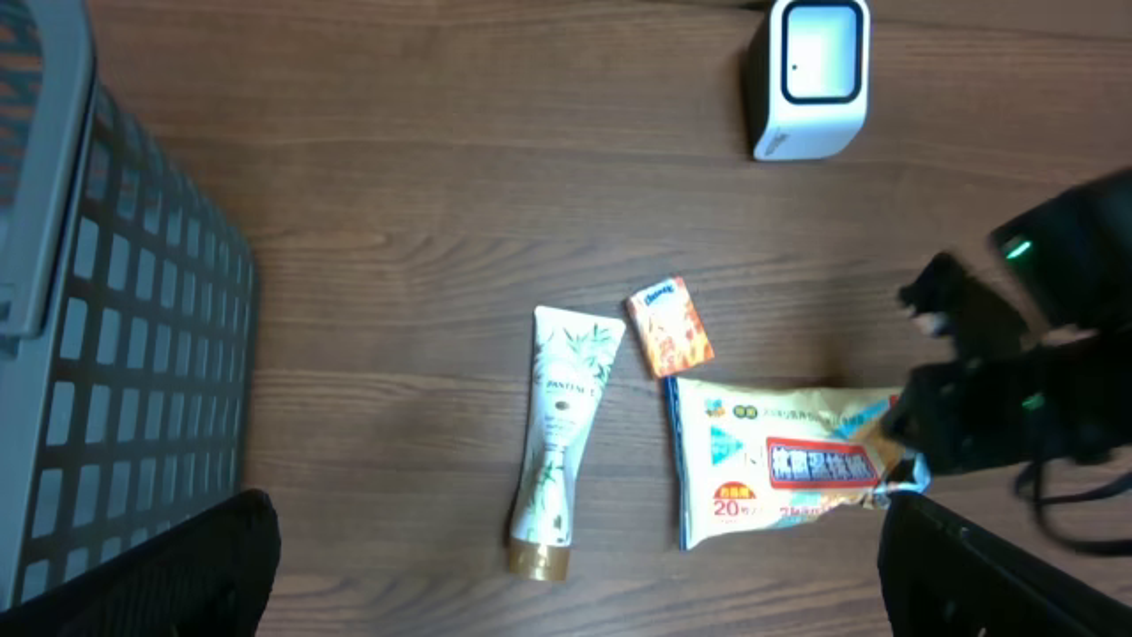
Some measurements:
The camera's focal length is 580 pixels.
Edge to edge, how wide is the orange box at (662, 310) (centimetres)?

Around 5.2 cm.

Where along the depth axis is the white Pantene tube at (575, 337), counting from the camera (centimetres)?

Around 48.1 cm.

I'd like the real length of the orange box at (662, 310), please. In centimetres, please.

Around 7.5 cm.

